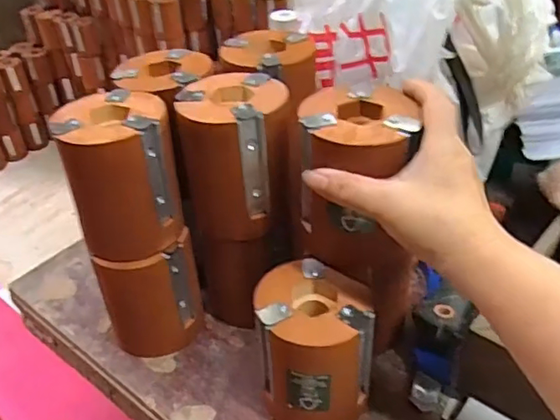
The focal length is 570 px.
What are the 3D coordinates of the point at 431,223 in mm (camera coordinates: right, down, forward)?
(82, 8, 316)

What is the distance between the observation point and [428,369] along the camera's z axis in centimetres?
43.7

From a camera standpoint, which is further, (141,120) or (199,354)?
(199,354)

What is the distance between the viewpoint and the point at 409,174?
13.25 inches

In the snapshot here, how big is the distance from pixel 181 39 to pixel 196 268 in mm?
1262

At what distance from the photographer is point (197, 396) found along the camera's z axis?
0.437 m

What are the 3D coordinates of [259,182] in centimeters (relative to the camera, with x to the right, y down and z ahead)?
(-1.5, -1.9, 40.8)

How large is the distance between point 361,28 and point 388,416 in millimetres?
289

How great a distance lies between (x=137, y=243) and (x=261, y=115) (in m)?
0.130

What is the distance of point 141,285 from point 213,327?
0.091 m

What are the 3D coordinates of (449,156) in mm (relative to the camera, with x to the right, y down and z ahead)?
(98, -31, 338)

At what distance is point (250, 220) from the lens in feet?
1.382

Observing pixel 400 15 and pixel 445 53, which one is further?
pixel 445 53

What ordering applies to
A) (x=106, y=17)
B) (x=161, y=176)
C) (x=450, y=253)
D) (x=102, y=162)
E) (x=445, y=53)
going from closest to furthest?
1. (x=450, y=253)
2. (x=102, y=162)
3. (x=161, y=176)
4. (x=445, y=53)
5. (x=106, y=17)

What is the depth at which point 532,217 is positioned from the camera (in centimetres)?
56.8

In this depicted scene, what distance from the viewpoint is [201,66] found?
44.9cm

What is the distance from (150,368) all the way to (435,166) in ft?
0.917

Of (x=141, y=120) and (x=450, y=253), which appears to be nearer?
(x=450, y=253)

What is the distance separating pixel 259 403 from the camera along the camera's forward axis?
431 mm

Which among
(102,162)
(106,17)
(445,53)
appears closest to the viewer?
(102,162)

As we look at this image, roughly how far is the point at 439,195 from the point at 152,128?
18.9 centimetres

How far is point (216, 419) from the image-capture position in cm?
42.1

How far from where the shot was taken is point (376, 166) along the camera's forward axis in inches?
13.60
